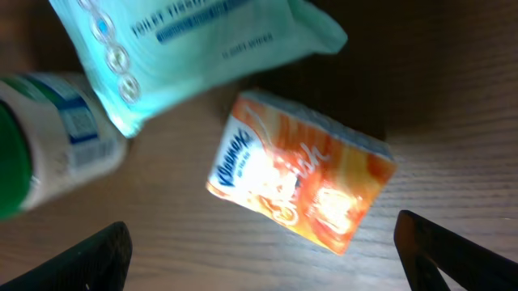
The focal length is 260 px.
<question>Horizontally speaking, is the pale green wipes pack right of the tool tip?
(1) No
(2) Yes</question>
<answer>(1)</answer>
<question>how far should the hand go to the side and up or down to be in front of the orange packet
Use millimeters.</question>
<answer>Right by 19 mm; up by 15 mm.</answer>
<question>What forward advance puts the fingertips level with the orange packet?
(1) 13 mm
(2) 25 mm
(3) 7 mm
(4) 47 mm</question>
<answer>(2)</answer>
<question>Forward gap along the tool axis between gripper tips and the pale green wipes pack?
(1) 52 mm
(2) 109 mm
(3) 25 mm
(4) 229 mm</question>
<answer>(1)</answer>
